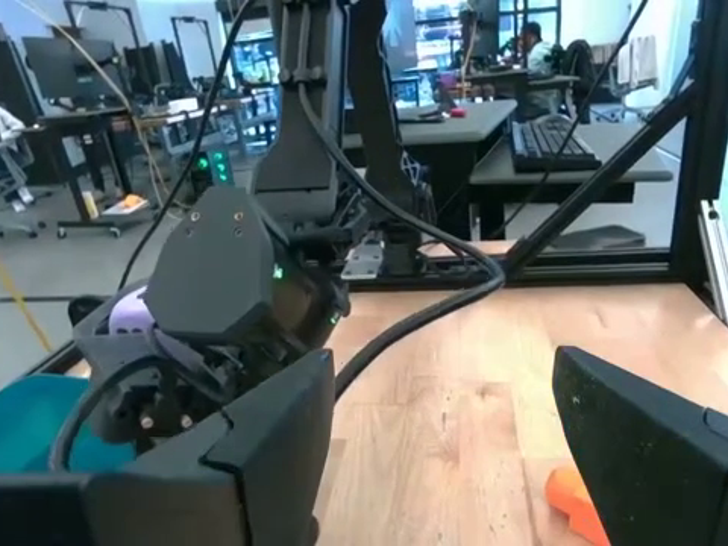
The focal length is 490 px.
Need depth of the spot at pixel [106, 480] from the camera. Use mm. 38
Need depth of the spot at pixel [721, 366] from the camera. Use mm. 429
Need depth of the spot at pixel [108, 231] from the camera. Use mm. 4276
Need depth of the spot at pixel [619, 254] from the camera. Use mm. 635
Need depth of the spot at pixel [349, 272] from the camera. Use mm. 682
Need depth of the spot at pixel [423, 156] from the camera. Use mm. 971
